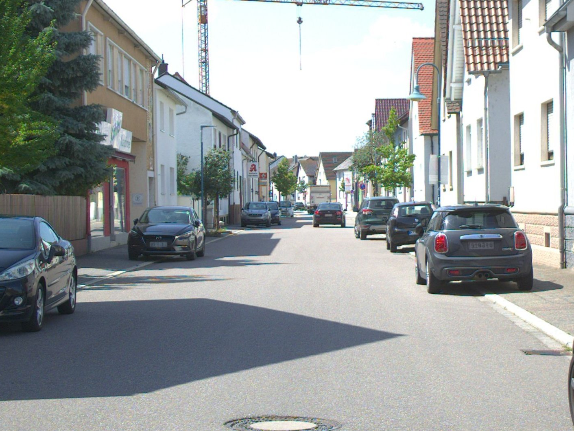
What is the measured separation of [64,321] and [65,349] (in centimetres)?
358

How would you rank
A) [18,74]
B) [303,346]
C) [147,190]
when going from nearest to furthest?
[303,346], [18,74], [147,190]

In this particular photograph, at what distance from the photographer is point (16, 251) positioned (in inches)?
674

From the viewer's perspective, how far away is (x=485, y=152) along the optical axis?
43.7 metres

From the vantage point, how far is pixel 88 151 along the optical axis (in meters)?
33.8

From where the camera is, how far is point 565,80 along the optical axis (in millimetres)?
29036

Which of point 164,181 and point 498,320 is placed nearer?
point 498,320

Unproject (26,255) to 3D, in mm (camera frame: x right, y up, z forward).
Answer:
(-3152, -482, 16918)

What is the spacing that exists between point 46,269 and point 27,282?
0.49 m

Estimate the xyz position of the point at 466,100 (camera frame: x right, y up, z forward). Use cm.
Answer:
(614, 391, 4767)

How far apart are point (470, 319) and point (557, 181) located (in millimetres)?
13046

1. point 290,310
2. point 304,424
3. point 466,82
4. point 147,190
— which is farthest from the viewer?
point 147,190

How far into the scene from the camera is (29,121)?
94.8ft

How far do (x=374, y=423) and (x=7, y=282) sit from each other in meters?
8.02

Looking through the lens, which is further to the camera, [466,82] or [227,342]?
[466,82]

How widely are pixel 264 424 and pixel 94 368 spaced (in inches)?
151

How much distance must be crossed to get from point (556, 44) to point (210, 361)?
61.4ft

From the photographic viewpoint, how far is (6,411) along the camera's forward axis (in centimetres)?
1036

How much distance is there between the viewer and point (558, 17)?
30.7m

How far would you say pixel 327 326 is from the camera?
16.9 metres

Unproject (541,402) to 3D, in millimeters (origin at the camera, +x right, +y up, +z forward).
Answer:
(1940, -1418, 10607)

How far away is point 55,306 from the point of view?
57.1 ft

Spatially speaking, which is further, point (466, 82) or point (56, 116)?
point (466, 82)
